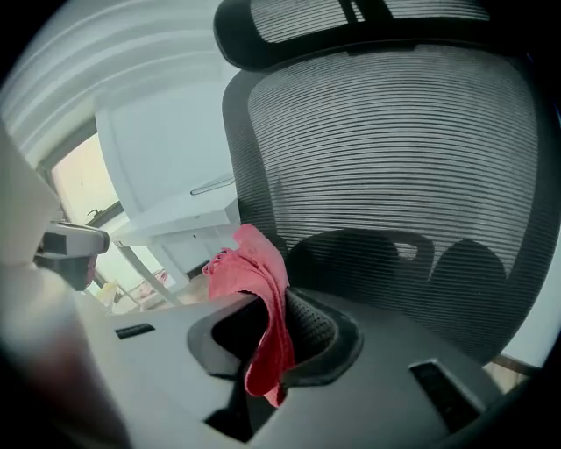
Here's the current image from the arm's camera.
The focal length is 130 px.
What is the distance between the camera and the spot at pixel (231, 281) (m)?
Around 0.114 metres.
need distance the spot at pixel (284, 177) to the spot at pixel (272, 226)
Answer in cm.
Around 7.3 centimetres.
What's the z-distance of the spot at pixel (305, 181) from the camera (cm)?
Around 15.0 centimetres.
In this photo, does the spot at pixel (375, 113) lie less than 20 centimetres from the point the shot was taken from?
Yes.
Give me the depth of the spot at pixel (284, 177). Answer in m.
Around 0.167 metres.
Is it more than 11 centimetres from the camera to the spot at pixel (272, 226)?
Yes.
